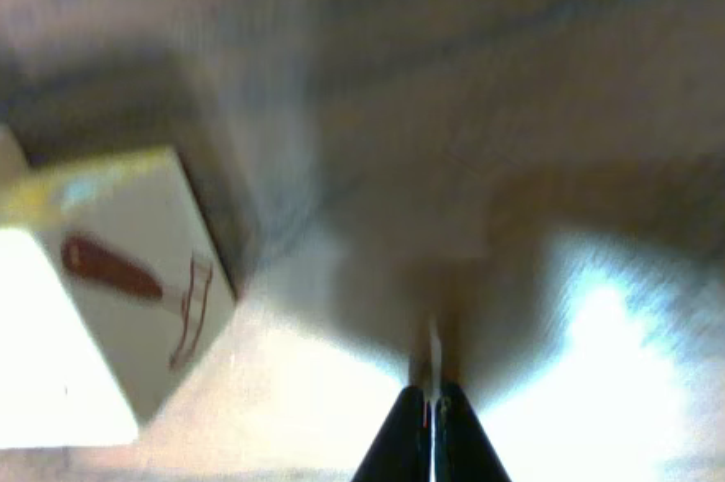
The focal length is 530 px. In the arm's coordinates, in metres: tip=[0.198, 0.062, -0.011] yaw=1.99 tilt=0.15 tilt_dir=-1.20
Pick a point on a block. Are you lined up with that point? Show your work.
Block: at (69, 300)
Going straight down, the gripper lands at: (426, 413)
Error right in the image ≈ -0.038 m
Error up in the image ≈ 0.038 m
Image right, in the arm's axes = (cos(yaw), sin(yaw)) = (cos(1.99), sin(1.99)) = (-0.407, 0.913)
Image up, in the arm's axes = (-sin(yaw), cos(yaw)) = (-0.913, -0.407)
Move = error right * image right + error up * image up = -0.038 * (-0.407, 0.913) + 0.038 * (-0.913, -0.407) = (-0.019, -0.050) m
New position = tip + move = (0.198, 0.062) + (-0.019, -0.050) = (0.179, 0.012) m
Length of the move = sqrt((-0.019)^2 + (-0.050)^2) = 0.053 m
Lined up (within 0.02 m)? 0.053 >= 0.02, so no
